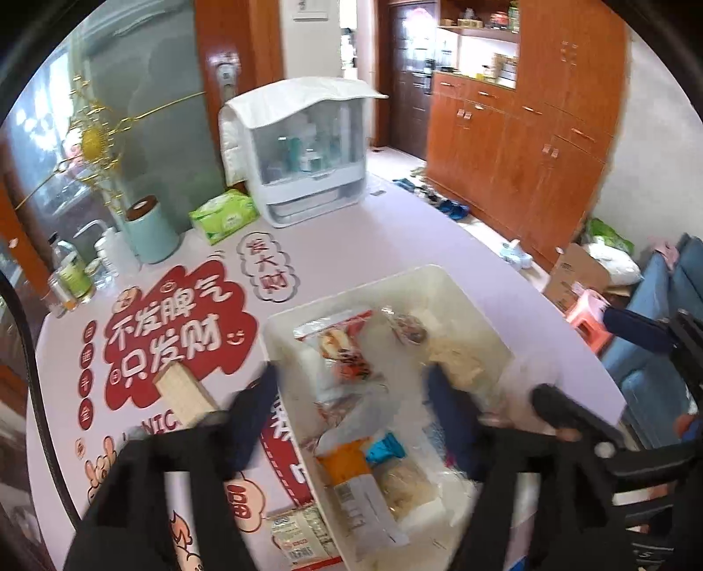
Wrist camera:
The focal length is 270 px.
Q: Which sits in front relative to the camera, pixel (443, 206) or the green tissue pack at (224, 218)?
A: The green tissue pack at (224, 218)
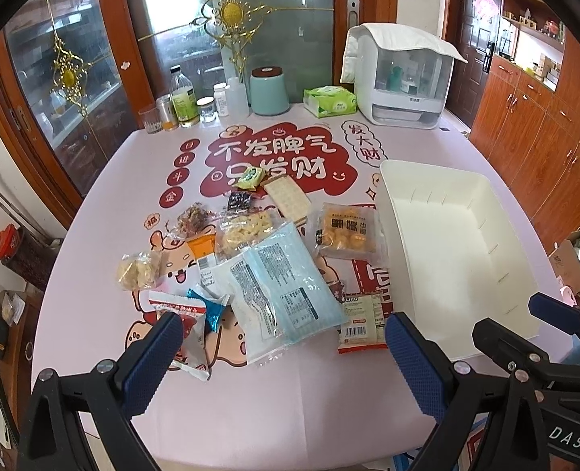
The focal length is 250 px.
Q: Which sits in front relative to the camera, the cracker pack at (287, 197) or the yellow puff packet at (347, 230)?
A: The yellow puff packet
